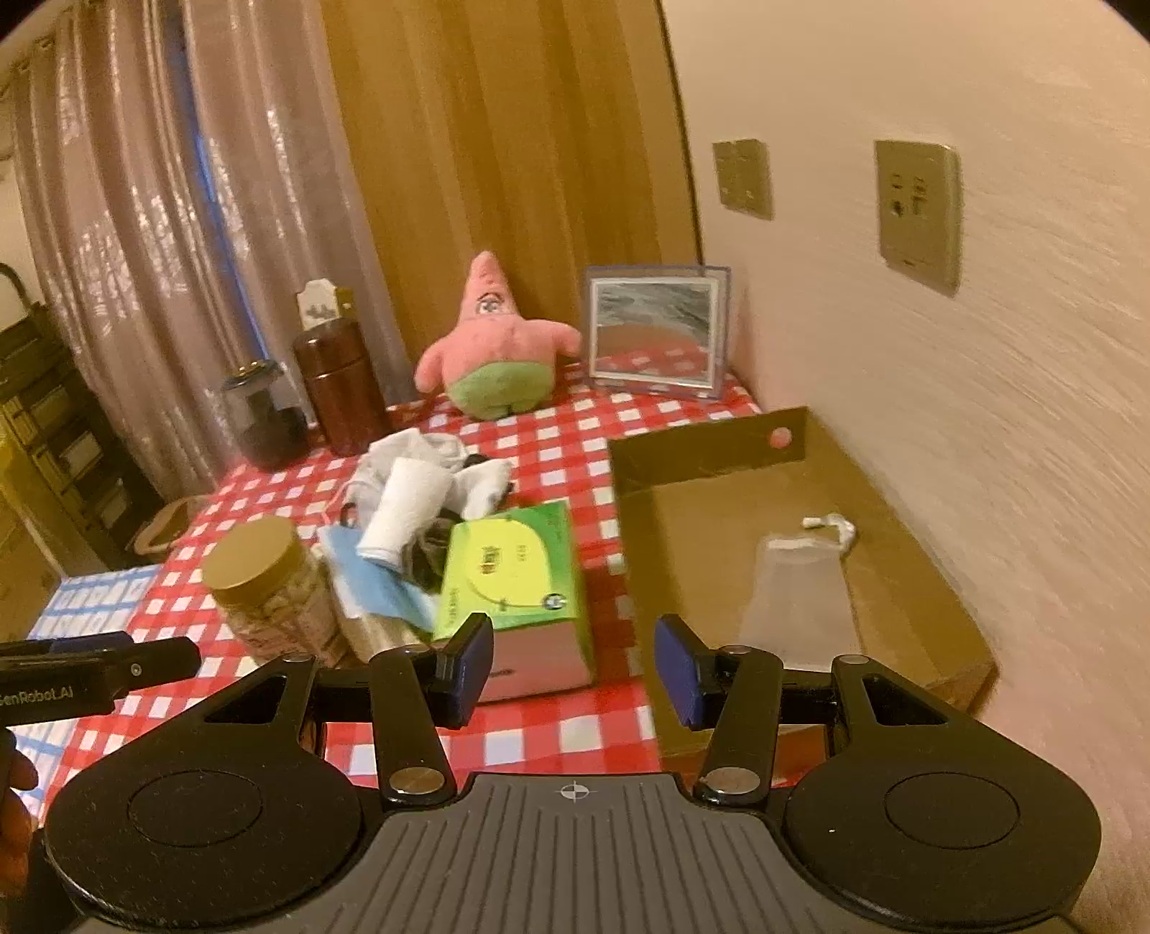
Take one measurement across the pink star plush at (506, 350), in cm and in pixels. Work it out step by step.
Physical span ~ 16.5 cm
Endpoints: (456, 323), (557, 378)
Span in the image = sqrt((557 - 456)**2 + (378 - 323)**2) = 115 px
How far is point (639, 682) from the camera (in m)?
0.369
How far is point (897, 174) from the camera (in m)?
0.247
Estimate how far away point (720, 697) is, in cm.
9.6
